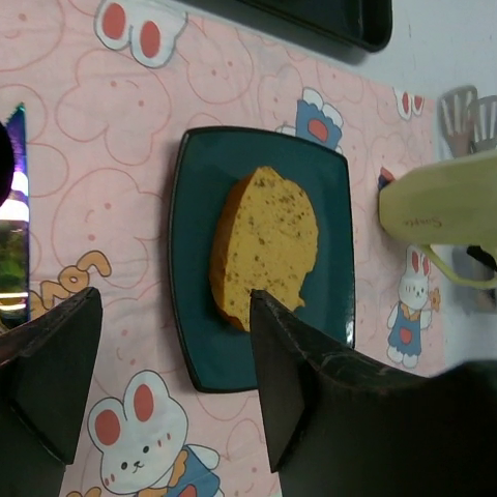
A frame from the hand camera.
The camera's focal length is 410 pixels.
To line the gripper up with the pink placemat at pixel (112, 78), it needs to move 4 cm left.
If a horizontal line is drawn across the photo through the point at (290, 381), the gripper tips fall above it.
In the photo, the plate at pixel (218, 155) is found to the right of the gripper.
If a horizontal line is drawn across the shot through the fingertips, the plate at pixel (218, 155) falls above it.
